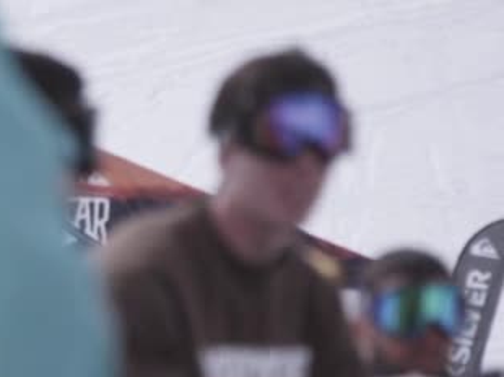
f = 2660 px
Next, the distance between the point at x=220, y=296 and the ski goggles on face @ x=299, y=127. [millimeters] 284 mm
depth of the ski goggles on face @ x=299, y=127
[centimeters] 403.8 cm
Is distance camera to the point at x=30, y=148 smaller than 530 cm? yes
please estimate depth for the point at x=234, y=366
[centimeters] 398.1 cm
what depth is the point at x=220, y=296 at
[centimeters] 402.4 cm
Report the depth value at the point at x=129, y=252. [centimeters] 401.4 cm
